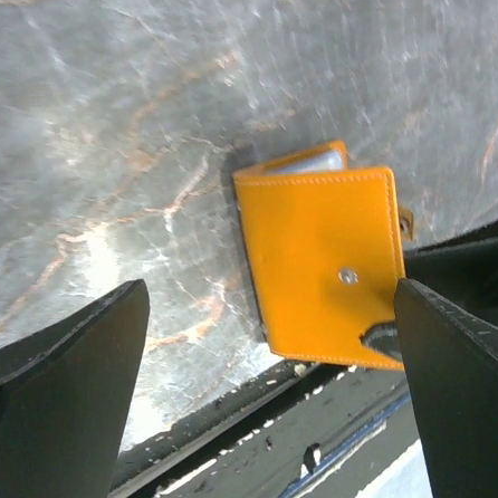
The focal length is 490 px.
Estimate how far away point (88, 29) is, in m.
0.184
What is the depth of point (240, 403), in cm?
28.0
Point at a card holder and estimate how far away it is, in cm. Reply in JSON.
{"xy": [323, 216], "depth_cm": 21.8}
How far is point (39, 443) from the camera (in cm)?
8.0
